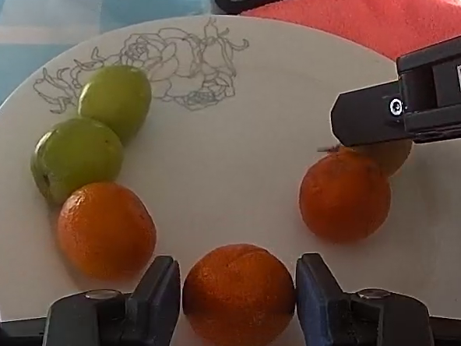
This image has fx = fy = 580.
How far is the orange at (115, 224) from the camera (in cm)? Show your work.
Real size ≈ 2.9 cm
Edge pixels: (67, 257), (143, 206)
Apparent size = √((143 − 67)² + (257 − 206)²) = 92 px
Depth = focal length × real size ÷ apparent size = 580 × 2.9 ÷ 92 = 18.3 cm
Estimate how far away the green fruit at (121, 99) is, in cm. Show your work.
Real size ≈ 2.6 cm
Edge pixels: (89, 80), (146, 114)
Apparent size = √((146 − 89)² + (114 − 80)²) = 66 px
Depth = focal length × real size ÷ apparent size = 580 × 2.6 ÷ 66 = 22.8 cm
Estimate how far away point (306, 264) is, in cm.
13.0
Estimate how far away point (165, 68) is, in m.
0.258
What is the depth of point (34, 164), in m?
0.191
